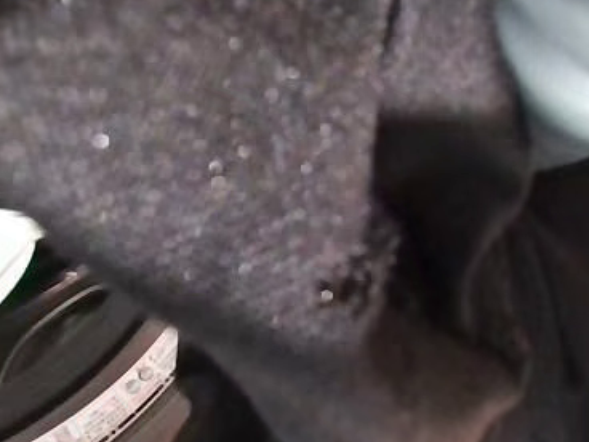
Operator: the depth at pixel (332, 279)?
A: 2.6 in
B: 5.4 in
C: 3.7 in
D: 1.8 in
Robot: A
Operator: the depth at pixel (408, 377)?
A: 5.8 in
B: 2.7 in
C: 1.2 in
Robot: B
Operator: the depth at pixel (216, 295)?
A: 4.7 in
B: 2.6 in
Robot: B
